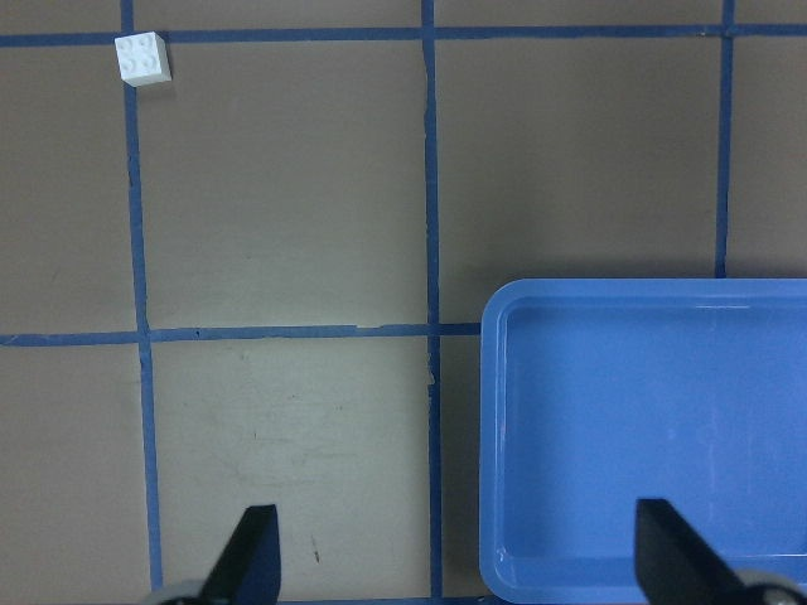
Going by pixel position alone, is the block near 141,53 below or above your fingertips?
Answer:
Above.
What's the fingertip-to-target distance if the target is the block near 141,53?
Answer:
17.1 in.
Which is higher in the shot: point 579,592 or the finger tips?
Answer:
The finger tips.
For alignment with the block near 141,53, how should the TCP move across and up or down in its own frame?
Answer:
8.5 in to the left / 8.5 in up.
